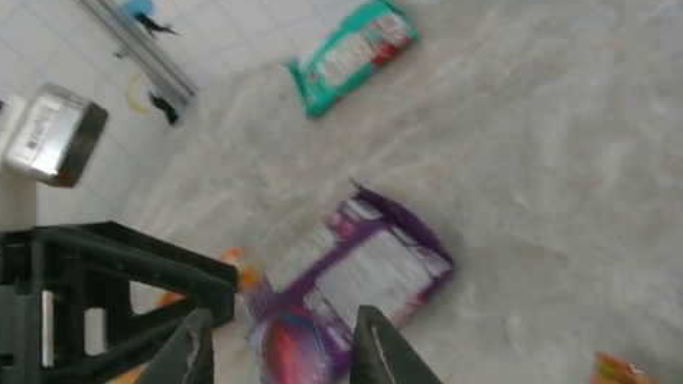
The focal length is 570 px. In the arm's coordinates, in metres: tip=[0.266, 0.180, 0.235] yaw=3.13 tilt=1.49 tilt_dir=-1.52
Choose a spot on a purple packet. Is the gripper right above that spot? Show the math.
Purple packet: at (371, 254)
Spot straight below the gripper: below the picture
Error right in the picture ≈ -0.074 m
Error up in the picture ≈ 0.221 m
Picture right, in the arm's axes = (cos(yaw), sin(yaw)) = (cos(3.13), sin(3.13)) = (-1.000, 0.012)
Picture up, in the arm's axes = (-sin(yaw), cos(yaw)) = (-0.012, -1.000)
Move = error right × picture right + error up × picture up = -0.074 × (-1.000, 0.012) + 0.221 × (-0.012, -1.000) = (0.071, -0.222) m
New position = tip + move = (0.266, 0.180) + (0.071, -0.222) = (0.337, -0.042) m
Distance to move = √(0.071² + (-0.222)²) = 0.233 m
Lined up (within 0.02 m)? 0.233 ≥ 0.02, so no
